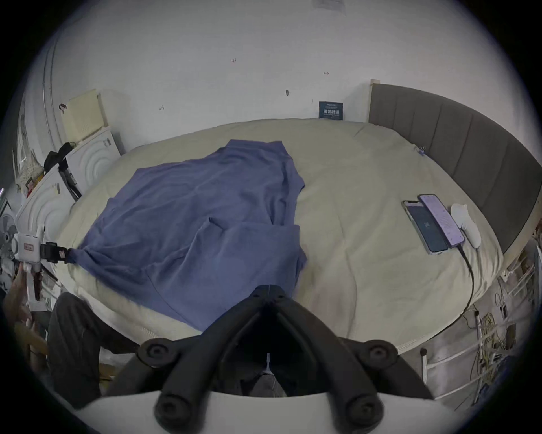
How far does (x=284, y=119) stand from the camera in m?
0.913

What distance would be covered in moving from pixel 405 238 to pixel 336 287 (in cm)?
16.8

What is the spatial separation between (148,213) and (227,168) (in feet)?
0.750

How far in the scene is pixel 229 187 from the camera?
0.344 m

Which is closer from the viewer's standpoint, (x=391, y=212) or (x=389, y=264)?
(x=389, y=264)

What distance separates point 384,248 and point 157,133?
1593 mm

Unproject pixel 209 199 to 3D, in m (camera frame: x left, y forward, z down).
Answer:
(0.130, 0.324, -0.038)

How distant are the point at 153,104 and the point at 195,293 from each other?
4.792ft

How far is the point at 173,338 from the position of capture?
15.3 cm

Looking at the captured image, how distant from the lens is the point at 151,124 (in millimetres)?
952

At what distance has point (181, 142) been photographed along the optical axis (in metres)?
0.756

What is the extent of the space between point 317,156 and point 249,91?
831mm

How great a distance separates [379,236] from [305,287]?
0.157 m

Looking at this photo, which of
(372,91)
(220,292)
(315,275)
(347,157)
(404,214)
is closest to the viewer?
(220,292)

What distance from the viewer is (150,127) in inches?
38.28

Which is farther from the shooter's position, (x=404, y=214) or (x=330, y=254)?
(x=404, y=214)

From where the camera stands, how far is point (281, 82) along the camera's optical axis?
0.806 m

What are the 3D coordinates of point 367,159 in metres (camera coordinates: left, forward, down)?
(-0.287, 0.403, -0.171)

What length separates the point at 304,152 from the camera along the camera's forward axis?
0.460m

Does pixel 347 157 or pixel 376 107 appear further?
pixel 376 107

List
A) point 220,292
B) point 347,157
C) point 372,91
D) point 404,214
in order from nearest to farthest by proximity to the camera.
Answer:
1. point 220,292
2. point 404,214
3. point 347,157
4. point 372,91

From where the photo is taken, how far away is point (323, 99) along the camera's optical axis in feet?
2.865

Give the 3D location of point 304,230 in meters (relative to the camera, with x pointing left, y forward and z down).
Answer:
(-0.055, 0.257, 0.022)
